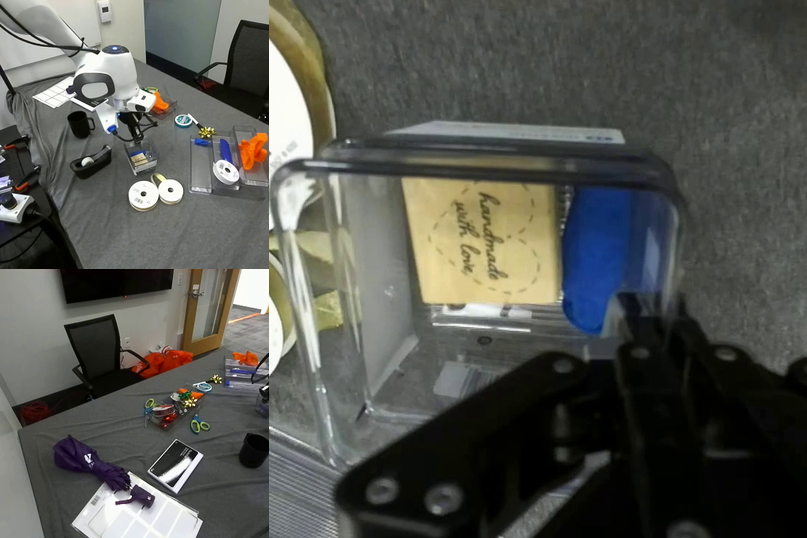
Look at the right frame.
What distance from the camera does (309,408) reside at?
295 millimetres

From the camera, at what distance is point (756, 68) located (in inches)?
8.04

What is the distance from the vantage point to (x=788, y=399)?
0.330ft

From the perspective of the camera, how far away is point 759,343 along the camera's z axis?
0.255m

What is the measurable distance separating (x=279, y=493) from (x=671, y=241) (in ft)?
0.927

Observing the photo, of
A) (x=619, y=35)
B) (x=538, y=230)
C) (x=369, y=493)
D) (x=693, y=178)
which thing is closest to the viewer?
(x=369, y=493)

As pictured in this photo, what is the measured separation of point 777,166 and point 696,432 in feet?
0.525

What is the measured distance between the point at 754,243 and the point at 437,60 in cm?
15.1

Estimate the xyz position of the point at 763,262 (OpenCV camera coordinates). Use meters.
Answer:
(0.099, -0.003, 0.237)

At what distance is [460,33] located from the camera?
0.682ft

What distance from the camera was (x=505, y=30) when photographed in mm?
206

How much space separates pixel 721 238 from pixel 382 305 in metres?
0.142

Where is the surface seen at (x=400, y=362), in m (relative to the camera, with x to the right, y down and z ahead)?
(-0.056, 0.038, 0.224)

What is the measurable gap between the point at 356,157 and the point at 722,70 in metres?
0.139

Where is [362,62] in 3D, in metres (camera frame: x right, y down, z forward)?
(-0.068, -0.080, 0.215)

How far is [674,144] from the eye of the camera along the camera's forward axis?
219mm

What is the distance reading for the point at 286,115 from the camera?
8.37 inches

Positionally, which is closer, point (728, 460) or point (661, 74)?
point (728, 460)

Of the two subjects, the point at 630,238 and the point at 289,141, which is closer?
the point at 630,238

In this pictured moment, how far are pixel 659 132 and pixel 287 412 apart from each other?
0.238 metres

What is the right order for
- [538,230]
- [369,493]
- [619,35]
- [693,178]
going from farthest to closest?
[693,178]
[619,35]
[538,230]
[369,493]

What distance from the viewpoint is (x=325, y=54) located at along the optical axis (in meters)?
0.215

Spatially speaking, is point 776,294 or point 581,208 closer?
point 581,208
